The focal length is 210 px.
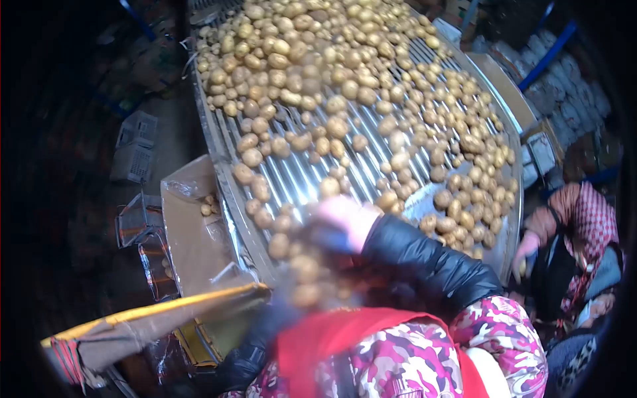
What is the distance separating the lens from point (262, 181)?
19.73 inches

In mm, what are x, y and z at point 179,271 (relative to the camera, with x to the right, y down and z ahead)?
(-478, 227, 533)

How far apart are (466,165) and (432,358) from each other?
585 mm

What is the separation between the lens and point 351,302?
0.475m

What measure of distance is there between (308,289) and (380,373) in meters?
0.251

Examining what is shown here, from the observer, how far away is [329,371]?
0.166 metres

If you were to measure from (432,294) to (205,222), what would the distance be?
84.7 cm

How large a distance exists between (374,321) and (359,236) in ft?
0.465

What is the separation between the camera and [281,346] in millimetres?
237

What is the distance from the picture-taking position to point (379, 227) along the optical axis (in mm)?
324

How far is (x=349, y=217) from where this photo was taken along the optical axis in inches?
13.30

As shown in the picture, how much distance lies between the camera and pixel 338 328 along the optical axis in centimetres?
23.8

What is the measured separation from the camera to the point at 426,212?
0.519 m

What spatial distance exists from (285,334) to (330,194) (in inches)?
12.46

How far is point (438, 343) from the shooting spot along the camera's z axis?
0.508 ft

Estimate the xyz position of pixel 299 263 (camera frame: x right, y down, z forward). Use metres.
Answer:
(-0.044, 0.116, 0.381)

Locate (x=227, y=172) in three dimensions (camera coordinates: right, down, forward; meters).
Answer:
(-0.258, -0.083, 0.507)
